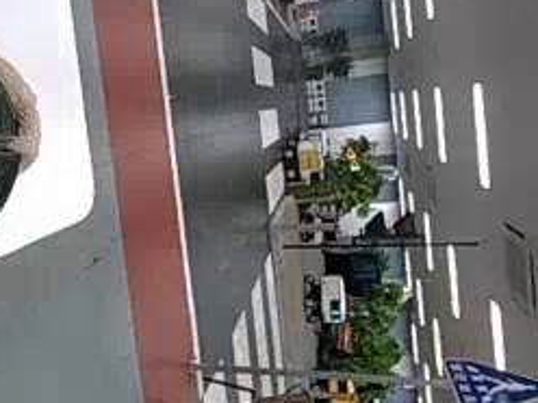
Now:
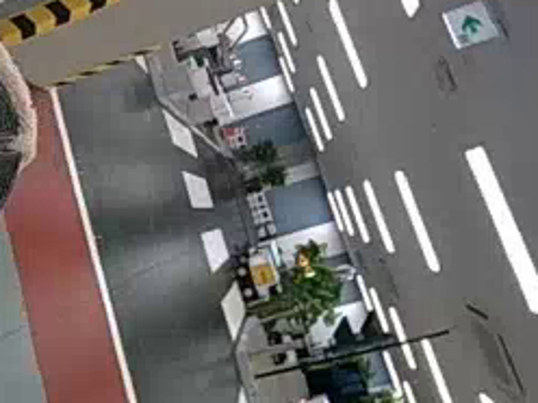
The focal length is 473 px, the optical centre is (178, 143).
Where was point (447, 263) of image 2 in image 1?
[500, 182]
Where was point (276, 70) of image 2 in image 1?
out of view
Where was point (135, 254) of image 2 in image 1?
[201, 117]
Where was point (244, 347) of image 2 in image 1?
[278, 220]
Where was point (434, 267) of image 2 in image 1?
[485, 183]
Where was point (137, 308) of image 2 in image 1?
[196, 165]
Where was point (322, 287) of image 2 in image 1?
[362, 181]
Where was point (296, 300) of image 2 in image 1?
[335, 188]
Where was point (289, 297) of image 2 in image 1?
[329, 185]
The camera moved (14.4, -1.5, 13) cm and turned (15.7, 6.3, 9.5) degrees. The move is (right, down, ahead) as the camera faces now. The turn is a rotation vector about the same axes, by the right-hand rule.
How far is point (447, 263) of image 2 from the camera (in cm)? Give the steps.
Same point in image 1: (500, 182)
Lens distortion: small
Corrected for the turn = (500, 182) rotated by (-15.7, -6.3, -9.5) degrees = (454, 261)
Shift in x = 454 - 447 = 7 px, too small to triangulate
Depth by eye ≈ 513.7 cm
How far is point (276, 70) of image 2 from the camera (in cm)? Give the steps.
Same point in image 1: out of view, so can't triangulate
Depth by eye ≈ 1209.5 cm
